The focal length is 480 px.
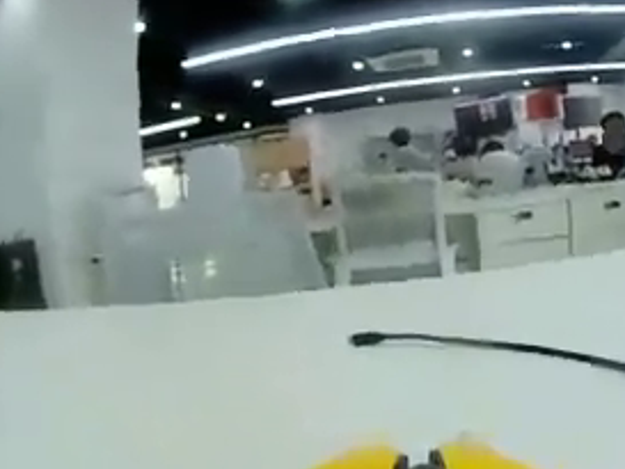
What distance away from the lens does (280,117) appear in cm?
552.3

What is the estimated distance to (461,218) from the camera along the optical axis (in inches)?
80.46

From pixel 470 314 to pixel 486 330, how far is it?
61 millimetres

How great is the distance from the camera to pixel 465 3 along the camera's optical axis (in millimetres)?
4571

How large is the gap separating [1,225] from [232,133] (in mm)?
3493

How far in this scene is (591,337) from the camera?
36.2 centimetres

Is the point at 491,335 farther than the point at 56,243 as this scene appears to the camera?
No

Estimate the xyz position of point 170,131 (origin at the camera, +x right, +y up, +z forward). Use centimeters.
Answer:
(-179.5, 123.5, 575.5)

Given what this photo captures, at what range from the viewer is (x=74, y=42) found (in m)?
2.582

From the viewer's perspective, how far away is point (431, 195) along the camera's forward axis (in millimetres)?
1928

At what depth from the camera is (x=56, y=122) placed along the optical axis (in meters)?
2.461

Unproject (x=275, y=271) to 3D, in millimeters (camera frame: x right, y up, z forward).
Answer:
(-76, -75, 999)

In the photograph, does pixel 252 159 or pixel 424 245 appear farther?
pixel 252 159

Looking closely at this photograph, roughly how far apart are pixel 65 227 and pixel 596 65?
18.027ft

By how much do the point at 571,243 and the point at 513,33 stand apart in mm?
3860

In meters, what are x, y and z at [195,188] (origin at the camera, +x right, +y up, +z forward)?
(-0.559, 0.209, 2.253)

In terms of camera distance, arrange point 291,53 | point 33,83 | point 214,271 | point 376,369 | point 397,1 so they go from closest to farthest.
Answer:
point 376,369, point 214,271, point 33,83, point 397,1, point 291,53

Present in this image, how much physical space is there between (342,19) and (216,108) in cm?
173.1

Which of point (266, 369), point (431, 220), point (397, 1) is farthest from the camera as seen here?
point (397, 1)

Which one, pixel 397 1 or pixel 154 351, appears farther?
pixel 397 1

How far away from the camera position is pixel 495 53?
483.4 cm

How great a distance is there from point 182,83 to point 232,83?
63.0cm

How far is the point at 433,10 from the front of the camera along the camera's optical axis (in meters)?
4.711
